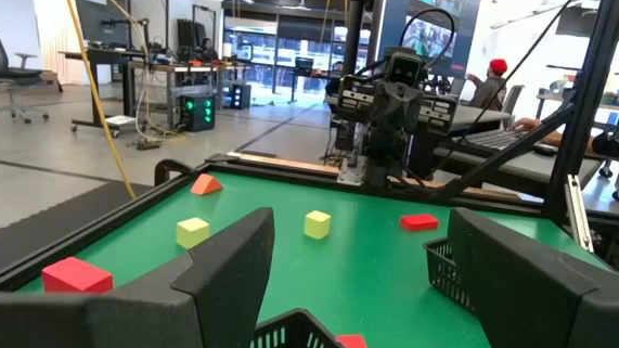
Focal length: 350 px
Question: How far ahead of the fingertips, along the approach axis, is the red block near x=72, y=275? No need to be exact.
Answer: ~19 centimetres.

Question: Move the end effector until it points at the red block near x=72, y=275 — how far in each direction, sideways and vertical? No need to be exact.
Answer: Left by 26 centimetres, down by 16 centimetres.

